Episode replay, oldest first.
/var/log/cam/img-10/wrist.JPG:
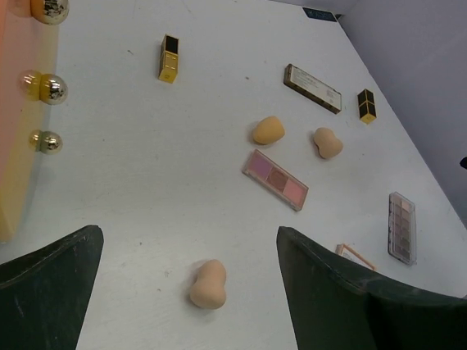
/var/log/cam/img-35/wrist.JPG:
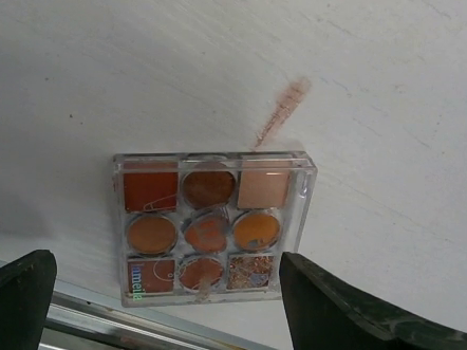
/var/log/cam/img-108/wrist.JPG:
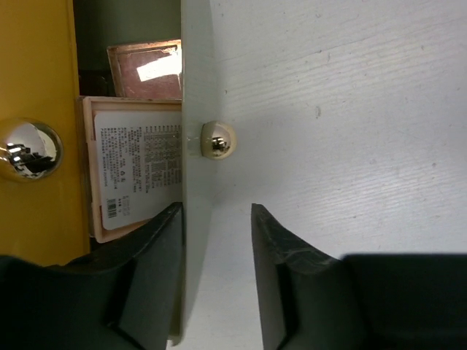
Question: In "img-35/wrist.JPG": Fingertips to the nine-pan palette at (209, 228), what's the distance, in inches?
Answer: about 0.9 inches

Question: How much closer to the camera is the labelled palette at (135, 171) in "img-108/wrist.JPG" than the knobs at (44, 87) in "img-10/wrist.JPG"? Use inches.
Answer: 3.6 inches

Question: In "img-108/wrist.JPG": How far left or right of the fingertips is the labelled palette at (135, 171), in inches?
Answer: left: 1.6 inches

